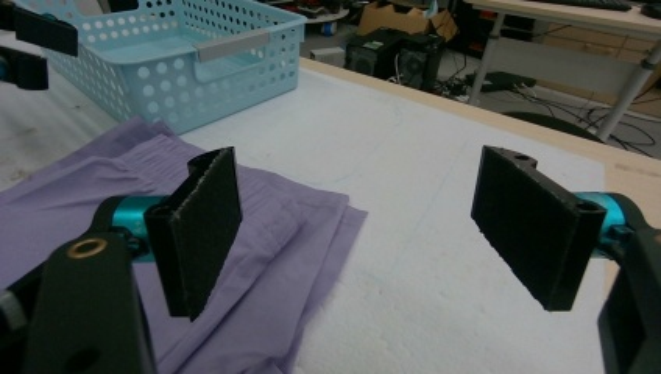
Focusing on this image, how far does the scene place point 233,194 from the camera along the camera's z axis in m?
0.105

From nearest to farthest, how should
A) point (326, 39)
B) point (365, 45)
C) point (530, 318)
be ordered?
point (530, 318)
point (365, 45)
point (326, 39)

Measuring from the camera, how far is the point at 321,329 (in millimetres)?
187

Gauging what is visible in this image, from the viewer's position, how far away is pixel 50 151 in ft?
0.977

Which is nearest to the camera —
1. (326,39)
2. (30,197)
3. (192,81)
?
(30,197)

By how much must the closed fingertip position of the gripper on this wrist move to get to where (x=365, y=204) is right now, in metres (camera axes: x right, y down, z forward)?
(0.019, 0.008, 0.153)

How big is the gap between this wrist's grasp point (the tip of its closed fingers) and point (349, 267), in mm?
117

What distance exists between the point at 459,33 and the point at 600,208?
2723mm

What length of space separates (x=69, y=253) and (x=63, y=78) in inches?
18.40

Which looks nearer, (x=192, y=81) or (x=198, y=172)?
(x=198, y=172)

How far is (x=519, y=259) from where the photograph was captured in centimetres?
9.1

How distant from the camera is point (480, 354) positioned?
18.0 centimetres

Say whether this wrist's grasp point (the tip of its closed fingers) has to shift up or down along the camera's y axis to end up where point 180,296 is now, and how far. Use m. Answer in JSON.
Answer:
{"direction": "down", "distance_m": 0.018}

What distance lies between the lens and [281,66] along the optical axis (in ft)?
1.255

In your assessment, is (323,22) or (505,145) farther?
(323,22)

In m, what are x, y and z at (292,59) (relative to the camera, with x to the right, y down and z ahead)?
(-0.043, -0.146, 0.390)

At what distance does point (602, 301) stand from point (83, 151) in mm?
407

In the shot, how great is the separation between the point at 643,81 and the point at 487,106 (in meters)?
0.676

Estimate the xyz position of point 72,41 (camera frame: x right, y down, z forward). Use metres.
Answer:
(-0.207, -0.117, 0.270)

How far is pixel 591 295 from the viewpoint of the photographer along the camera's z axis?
0.693 ft

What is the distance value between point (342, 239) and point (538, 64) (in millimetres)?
1686

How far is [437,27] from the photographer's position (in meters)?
2.180

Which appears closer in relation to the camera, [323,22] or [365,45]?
[365,45]

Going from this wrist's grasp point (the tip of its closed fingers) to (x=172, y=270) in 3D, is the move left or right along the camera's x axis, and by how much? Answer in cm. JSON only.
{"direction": "left", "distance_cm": 4.3}

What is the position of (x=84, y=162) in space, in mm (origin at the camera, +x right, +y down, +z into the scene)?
(-206, -20, 283)

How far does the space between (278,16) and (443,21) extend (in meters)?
2.186

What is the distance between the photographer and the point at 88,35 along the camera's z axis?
45.8 cm
